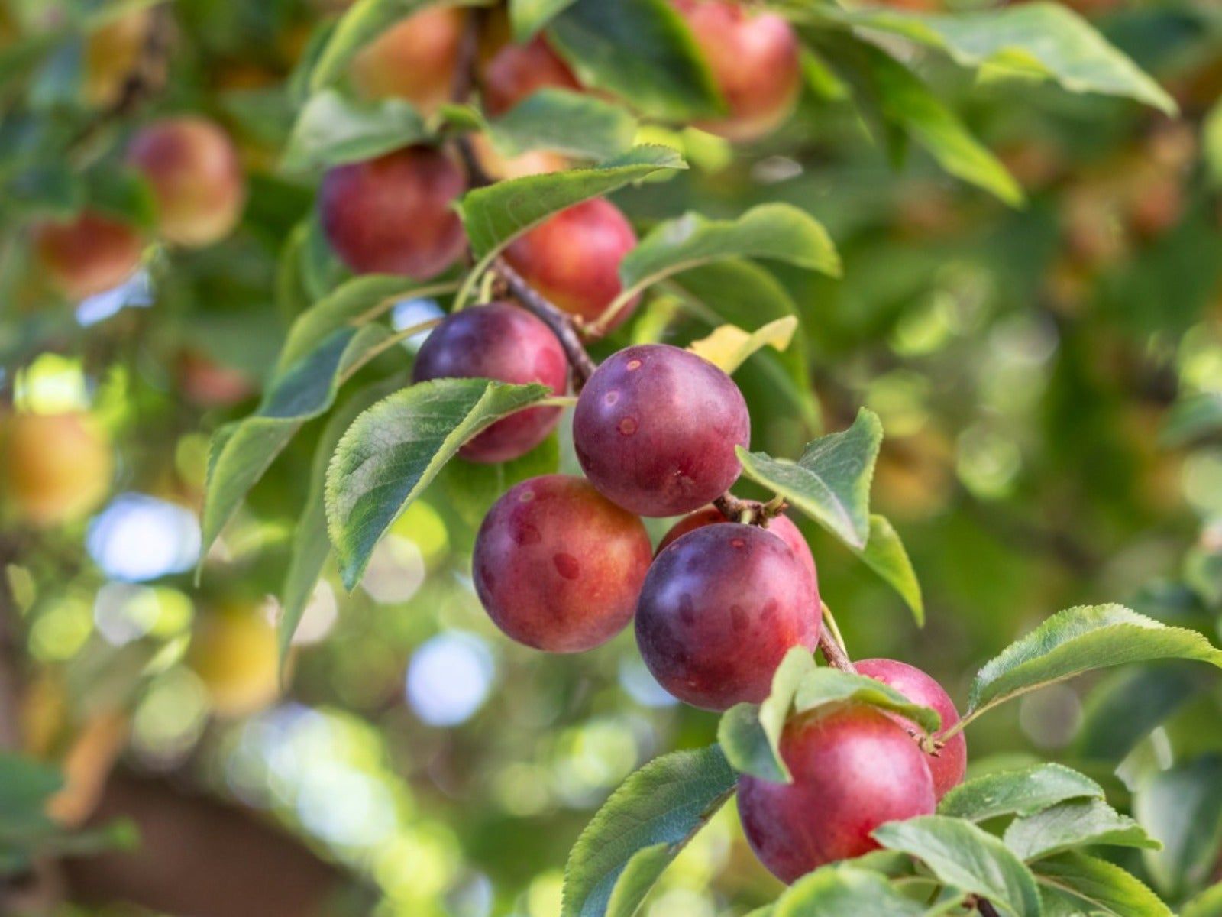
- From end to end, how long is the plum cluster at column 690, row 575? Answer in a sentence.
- At its longest, the plum cluster at column 690, row 575 measures roughly 122 millimetres.
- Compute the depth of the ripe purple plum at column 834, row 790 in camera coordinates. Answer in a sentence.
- Seen from the camera, the ripe purple plum at column 834, row 790 lies at a depth of 346 millimetres.
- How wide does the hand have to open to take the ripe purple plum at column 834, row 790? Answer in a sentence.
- In reality, the ripe purple plum at column 834, row 790 is 32 millimetres wide.
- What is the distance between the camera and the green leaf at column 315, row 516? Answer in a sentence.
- In camera coordinates, the green leaf at column 315, row 516 has a depth of 463 millimetres.
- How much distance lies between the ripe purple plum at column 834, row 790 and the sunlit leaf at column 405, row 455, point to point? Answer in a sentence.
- Going straight from the ripe purple plum at column 834, row 790 to the sunlit leaf at column 405, row 455 covers 105 millimetres.
